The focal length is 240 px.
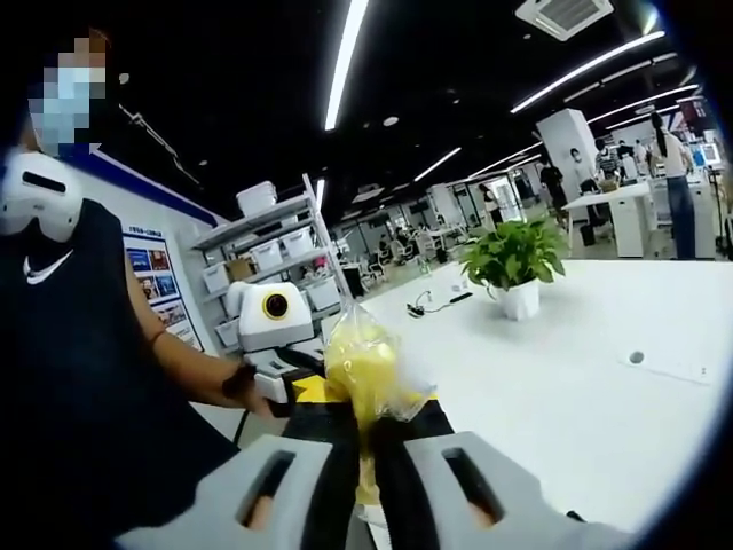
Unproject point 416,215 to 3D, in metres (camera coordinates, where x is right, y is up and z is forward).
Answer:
(1.156, 1.329, 5.626)

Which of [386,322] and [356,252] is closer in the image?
[386,322]

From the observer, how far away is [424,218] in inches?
221.22

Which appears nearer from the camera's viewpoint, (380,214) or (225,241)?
(225,241)

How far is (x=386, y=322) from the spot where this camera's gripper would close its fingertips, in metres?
1.086

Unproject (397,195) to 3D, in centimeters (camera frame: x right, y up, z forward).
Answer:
(71.6, 182.3, 557.9)

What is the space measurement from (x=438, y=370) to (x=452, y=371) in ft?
0.168

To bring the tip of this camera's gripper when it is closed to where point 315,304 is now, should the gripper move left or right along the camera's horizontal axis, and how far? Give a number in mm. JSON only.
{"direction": "left", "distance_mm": 476}

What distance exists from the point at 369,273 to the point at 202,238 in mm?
3985

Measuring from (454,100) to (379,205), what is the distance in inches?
128.10

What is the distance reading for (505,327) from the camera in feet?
2.193

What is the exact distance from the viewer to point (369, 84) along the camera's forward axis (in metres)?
2.124

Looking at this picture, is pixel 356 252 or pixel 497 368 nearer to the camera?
pixel 497 368

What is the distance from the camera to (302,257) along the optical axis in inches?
85.53

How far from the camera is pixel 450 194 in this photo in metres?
5.241

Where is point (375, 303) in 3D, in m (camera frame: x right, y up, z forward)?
(0.048, -0.219, 1.659)

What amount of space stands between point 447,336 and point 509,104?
4313 mm

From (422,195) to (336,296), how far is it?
4.343 meters

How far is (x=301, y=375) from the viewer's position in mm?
162

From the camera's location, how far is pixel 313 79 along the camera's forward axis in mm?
1817

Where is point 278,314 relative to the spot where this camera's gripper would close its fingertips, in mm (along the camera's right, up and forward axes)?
(-97, 14, 91)

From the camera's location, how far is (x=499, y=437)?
1.020ft

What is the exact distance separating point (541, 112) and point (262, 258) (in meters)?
5.551

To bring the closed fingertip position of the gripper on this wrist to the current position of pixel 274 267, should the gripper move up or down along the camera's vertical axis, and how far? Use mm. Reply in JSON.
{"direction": "up", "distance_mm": 91}

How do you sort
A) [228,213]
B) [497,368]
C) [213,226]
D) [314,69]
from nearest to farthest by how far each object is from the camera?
[497,368] < [314,69] < [213,226] < [228,213]

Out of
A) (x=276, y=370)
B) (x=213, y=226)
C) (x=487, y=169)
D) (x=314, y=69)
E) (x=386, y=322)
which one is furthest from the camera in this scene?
(x=487, y=169)

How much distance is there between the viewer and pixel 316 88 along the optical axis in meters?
1.983
